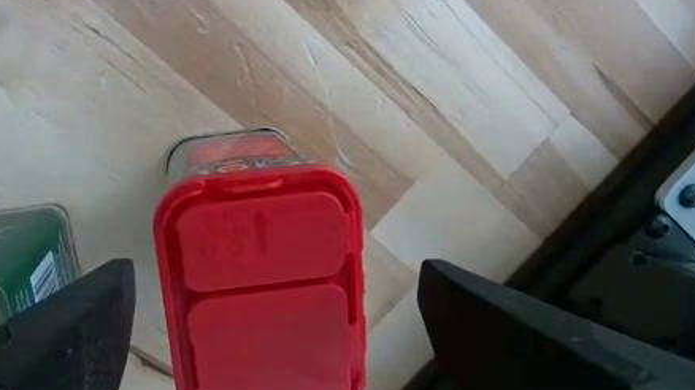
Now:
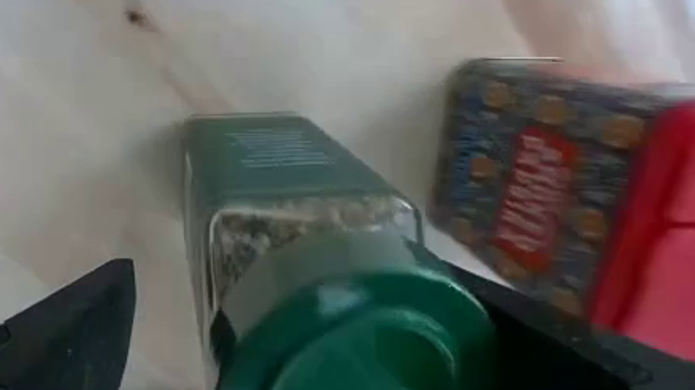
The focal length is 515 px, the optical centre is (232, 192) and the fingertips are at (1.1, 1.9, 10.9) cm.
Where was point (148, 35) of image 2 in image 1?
out of view
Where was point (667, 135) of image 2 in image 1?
[161, 214]
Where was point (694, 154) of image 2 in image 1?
[178, 231]
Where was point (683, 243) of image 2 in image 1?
[202, 312]
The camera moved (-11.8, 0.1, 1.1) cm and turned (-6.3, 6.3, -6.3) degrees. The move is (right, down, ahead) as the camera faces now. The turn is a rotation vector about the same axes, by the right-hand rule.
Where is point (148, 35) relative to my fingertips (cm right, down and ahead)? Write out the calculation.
Match in image 1: out of view, so can't triangulate
Depth by eye ≈ 15.4 cm
Right of the camera = (x − centre x) × depth ÷ focal length = (148 − 232) × 15.4 ÷ 515 = -2.5 cm
Down from the camera = (y − centre y) × depth ÷ focal length = (35 − 192) × 15.4 ÷ 515 = -4.7 cm
From the fingertips = (right, down, depth) − fingertips = (-2.5, -4.7, 15.4) − (1.1, 1.9, 10.9) = (-3.6, -6.6, 4.5) cm
Between the fingers? no
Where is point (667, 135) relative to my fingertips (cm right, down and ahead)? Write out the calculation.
Match in image 1: (161, 214)
Lens distortion: small
With the camera's turn undone = (161, 214) rotated by (6.3, -6.3, 6.3) degrees = (103, 146)
Shift in x = 103 − 667 = -564 px
Pixels from centre = 103 − 232 = -129 px
Depth = (focal length × move right − pixels from centre × move ahead) ÷ shift = (515 × (-11.8) − (-129) × 1.1) ÷ (-564) = (-6077 − (-141.9)) ÷ (-564) = -5935.1 ÷ (-564) = 10.5 cm
Right of the camera = (x − centre x) × depth ÷ focal length = (667 − 232) × 10.5 ÷ 515 = 8.9 cm
Down from the camera = (y − centre y) × depth ÷ focal length = (135 − 192) × 10.5 ÷ 515 = -1.2 cm
From the fingertips = (right, down, depth) − fingertips = (8.9, -1.2, 10.5) − (1.1, 1.9, 10.9) = (7.8, -3.1, -0.4) cm
Between the fingers? no
